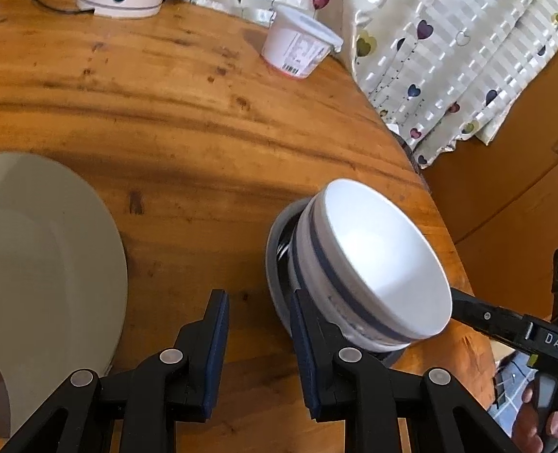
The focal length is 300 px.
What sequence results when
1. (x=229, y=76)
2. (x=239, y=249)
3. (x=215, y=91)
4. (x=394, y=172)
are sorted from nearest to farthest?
1. (x=239, y=249)
2. (x=215, y=91)
3. (x=229, y=76)
4. (x=394, y=172)

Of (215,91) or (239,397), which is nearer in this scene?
(239,397)

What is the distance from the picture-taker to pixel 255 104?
32.4cm

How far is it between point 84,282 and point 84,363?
3.8 centimetres

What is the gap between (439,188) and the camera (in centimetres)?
102.4

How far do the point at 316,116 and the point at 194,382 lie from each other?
37.8 centimetres

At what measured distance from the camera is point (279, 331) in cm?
19.0

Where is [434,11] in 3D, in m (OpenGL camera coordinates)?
(0.466, 0.614, -0.607)

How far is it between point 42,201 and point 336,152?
314 mm

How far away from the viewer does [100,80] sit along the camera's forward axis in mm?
224

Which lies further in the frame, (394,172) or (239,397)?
(394,172)

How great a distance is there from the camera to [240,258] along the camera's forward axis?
0.205 metres

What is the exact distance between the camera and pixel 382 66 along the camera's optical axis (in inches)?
26.85

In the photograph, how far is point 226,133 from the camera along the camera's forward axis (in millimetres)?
270

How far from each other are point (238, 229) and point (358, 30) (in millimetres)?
579

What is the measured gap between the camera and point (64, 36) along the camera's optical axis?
0.756ft

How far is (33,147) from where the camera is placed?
6.20 inches

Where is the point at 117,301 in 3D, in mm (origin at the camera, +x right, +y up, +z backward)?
(-72, -34, -117)

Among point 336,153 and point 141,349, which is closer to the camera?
point 141,349

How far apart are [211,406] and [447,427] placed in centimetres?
6.2

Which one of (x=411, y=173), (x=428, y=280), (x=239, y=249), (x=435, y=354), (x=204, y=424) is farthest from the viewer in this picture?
(x=411, y=173)

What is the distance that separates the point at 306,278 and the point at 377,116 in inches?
19.11

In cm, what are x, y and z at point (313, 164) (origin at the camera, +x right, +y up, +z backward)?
(3.8, 6.7, -31.5)
